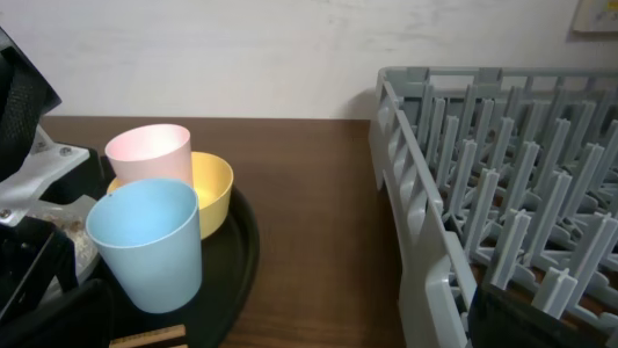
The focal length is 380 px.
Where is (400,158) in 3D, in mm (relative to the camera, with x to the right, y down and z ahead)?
(83, -15, 351)

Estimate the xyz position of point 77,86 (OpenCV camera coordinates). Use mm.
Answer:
(-398, -150, 616)

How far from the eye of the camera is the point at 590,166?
351 mm

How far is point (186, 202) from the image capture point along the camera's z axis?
285 millimetres

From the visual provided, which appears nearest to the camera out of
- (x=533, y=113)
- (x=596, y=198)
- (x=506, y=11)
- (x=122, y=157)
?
(x=122, y=157)

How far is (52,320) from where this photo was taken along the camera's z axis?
7.0cm

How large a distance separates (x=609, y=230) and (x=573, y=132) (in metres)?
0.278

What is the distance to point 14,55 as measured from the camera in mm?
153

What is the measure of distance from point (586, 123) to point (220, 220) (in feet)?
1.462

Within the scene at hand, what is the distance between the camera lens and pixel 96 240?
0.233m

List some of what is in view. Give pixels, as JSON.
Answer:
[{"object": "grey dishwasher rack", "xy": [524, 189]}]

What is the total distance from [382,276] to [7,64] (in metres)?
0.295

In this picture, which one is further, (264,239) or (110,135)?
(110,135)

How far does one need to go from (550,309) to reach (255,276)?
8.41 inches

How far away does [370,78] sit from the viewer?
0.588 m

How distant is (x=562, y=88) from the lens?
1.621ft

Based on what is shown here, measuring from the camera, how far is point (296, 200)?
1.407 ft

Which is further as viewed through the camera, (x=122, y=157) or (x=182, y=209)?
(x=122, y=157)
